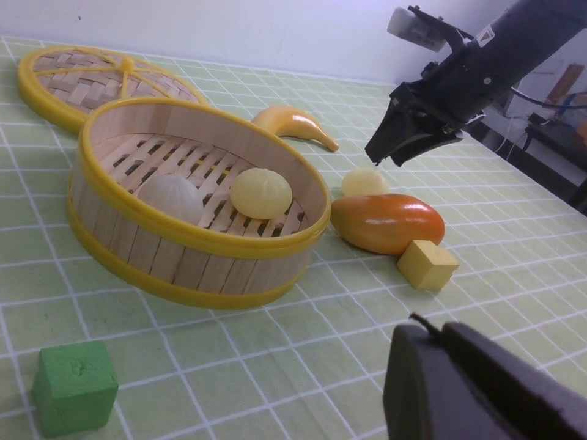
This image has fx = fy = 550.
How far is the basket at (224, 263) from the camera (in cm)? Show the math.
Actual span ≈ 19.0 cm
Edges: (77, 157), (310, 253)
Apparent span = √((310 − 77)² + (253 − 157)²) = 252 px
Depth = focal length × actual span ÷ apparent span = 550 × 19.0 ÷ 252 = 41.5 cm
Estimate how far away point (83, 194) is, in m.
0.408
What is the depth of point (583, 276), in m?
0.686
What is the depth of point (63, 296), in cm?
36.9
